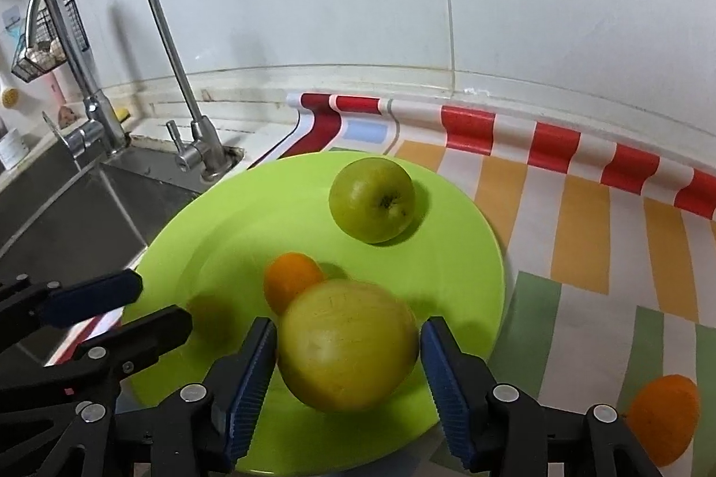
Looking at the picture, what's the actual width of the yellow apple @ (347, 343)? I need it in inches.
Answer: Roughly 1.8 in.
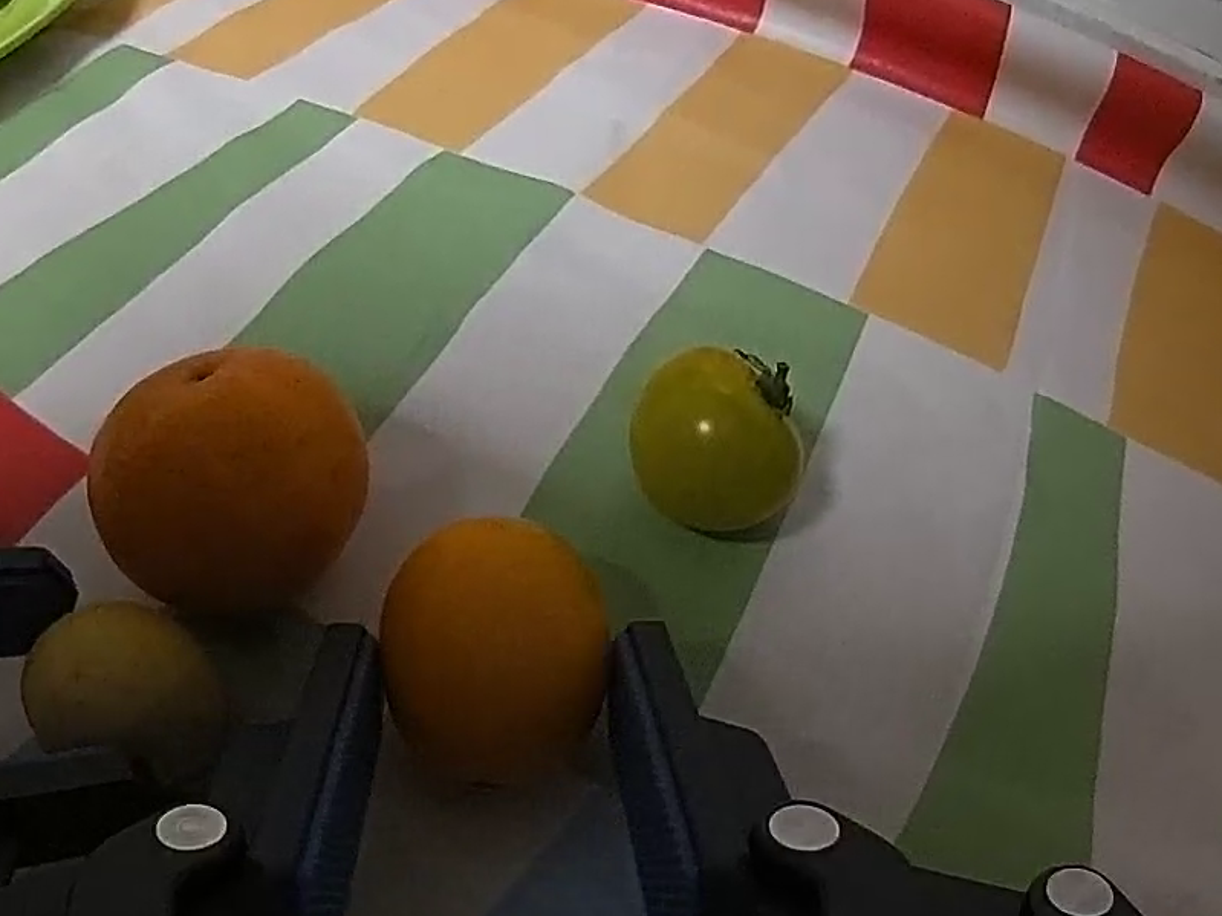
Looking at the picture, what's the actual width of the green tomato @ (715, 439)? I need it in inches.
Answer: Roughly 1.1 in.
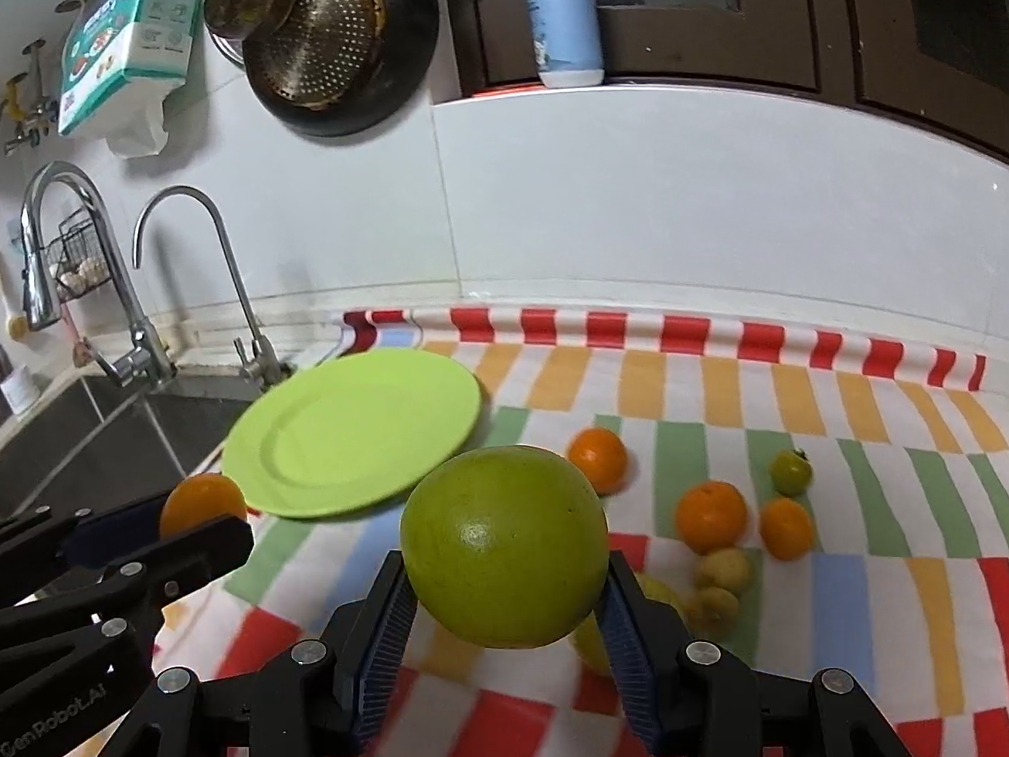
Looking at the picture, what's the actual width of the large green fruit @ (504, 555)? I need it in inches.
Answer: Roughly 1.8 in.
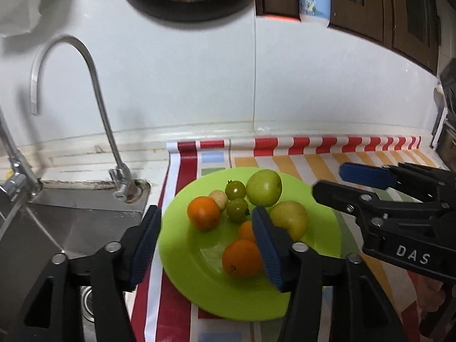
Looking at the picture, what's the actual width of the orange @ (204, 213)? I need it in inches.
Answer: Roughly 1.3 in.
